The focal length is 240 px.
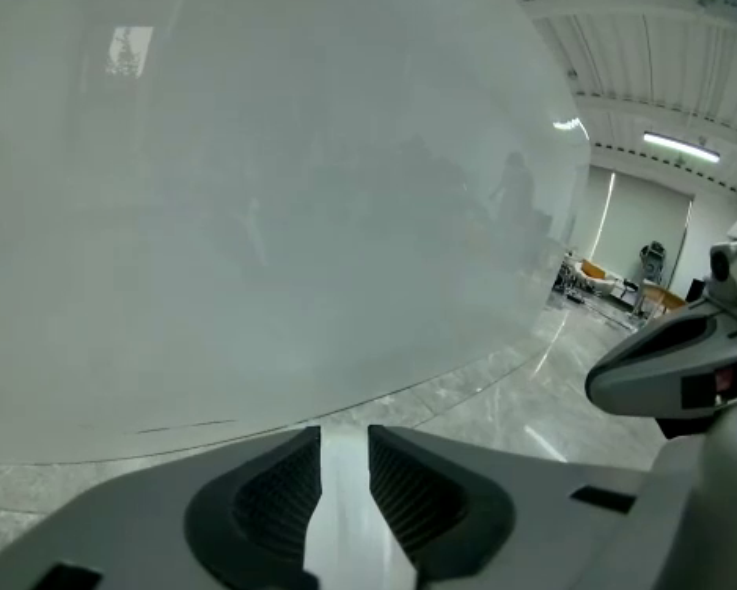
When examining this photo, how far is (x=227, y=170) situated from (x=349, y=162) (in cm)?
8.3

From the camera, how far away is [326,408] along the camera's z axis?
9.84 inches

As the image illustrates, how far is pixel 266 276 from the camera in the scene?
155mm

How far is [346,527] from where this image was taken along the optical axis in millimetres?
151

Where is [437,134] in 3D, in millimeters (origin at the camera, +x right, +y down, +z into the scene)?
(64, -143, 191)

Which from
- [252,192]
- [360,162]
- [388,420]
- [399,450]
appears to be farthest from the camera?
[388,420]

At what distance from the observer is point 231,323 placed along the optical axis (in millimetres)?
151

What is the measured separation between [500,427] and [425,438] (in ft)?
1.021

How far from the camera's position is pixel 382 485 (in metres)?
0.083

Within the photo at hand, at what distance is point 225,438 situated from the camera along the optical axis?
18.3 centimetres

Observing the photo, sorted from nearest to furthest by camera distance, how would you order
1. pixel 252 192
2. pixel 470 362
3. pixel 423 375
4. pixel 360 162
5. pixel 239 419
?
pixel 252 192, pixel 360 162, pixel 239 419, pixel 423 375, pixel 470 362

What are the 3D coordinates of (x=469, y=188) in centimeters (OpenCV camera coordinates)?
(11.0, -11.6, 24.2)

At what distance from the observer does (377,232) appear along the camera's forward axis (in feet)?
0.644

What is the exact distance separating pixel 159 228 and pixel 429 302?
0.866 feet

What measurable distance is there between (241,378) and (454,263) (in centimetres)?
25.7

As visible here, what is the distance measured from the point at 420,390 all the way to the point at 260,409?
0.234 metres

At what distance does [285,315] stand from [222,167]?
4.39 inches

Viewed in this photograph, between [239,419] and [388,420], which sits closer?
[239,419]

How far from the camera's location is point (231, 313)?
149 millimetres

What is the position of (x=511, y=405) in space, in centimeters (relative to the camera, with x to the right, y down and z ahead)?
(24.5, 18.0, 35.0)

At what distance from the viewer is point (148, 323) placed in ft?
0.377

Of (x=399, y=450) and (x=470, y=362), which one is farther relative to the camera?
(x=470, y=362)

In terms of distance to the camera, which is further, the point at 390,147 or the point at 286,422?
the point at 286,422
